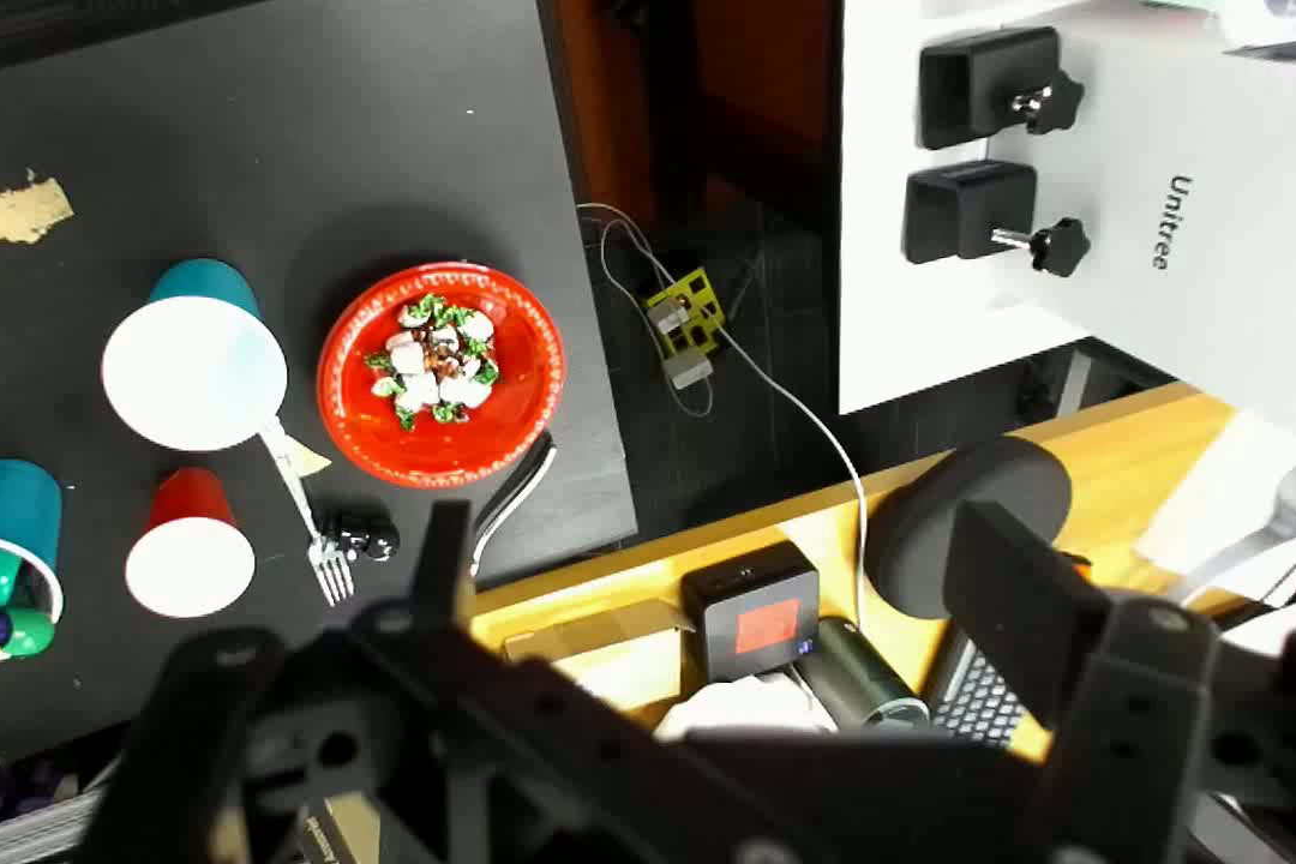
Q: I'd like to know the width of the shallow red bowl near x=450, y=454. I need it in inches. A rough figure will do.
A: About 7 in, judging by the image.
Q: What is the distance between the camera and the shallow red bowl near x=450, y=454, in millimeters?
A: 693 mm or so.
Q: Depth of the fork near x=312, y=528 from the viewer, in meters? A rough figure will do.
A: About 0.72 m.
